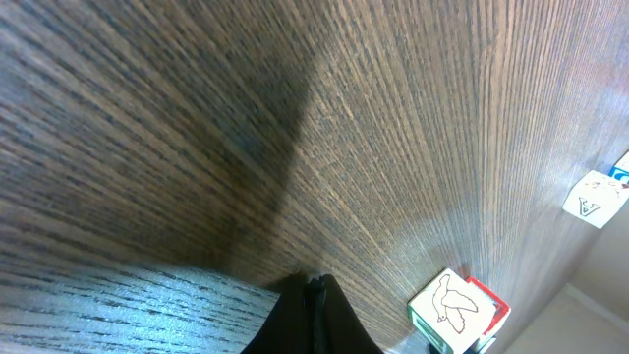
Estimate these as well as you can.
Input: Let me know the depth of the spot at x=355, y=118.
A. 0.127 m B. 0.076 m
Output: B
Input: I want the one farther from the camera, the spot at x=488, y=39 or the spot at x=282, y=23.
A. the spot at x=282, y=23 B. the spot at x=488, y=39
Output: B
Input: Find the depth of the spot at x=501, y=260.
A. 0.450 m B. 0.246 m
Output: B
